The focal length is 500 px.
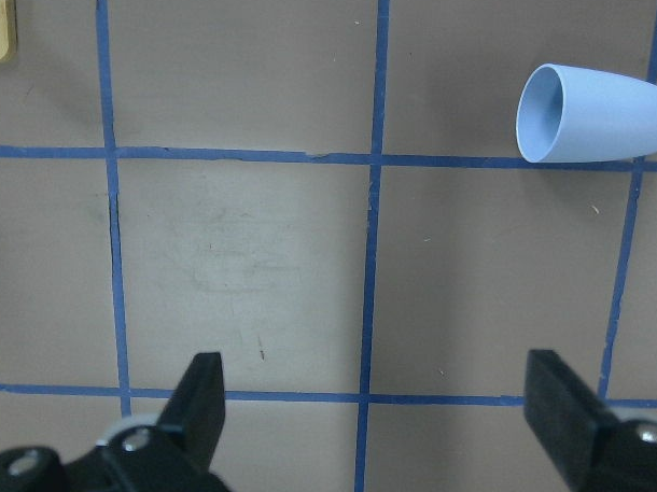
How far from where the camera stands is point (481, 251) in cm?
47.3

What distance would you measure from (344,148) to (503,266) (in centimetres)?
18.8

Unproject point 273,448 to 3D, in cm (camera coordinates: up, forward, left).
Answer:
(-20.9, 52.3, 5.7)

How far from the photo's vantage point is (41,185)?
46.4cm

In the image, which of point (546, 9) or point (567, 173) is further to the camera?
point (567, 173)

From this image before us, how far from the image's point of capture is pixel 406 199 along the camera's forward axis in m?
0.46

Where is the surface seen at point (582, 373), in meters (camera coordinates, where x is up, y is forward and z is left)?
(-0.127, 0.500, -0.254)

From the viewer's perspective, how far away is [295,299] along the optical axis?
0.49 m

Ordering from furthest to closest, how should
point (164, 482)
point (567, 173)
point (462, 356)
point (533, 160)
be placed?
point (462, 356) → point (567, 173) → point (533, 160) → point (164, 482)

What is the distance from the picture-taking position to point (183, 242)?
47.5cm

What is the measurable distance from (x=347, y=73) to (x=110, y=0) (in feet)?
0.69

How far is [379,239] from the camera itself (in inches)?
18.58

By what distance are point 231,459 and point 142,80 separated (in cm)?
38.1

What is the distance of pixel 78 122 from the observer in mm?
451

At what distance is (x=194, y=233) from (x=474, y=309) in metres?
0.28

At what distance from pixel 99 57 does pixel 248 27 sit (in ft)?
0.43

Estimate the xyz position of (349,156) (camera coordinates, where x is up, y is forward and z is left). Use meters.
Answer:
(0.081, 0.455, -0.019)

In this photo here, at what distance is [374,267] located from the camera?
0.48 meters

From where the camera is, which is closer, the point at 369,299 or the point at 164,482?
the point at 164,482

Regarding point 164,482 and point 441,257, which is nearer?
point 164,482

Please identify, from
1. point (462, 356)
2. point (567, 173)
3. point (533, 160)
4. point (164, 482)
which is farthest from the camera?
point (462, 356)

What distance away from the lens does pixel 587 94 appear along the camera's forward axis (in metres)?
0.37

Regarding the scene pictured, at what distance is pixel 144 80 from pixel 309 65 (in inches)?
5.71
